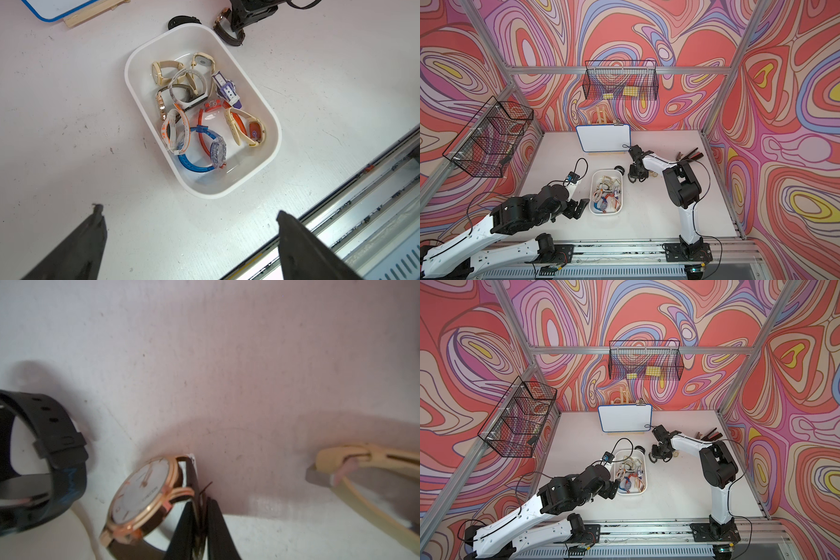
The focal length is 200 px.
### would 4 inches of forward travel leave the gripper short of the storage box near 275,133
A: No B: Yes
B

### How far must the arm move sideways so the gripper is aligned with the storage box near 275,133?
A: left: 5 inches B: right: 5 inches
B

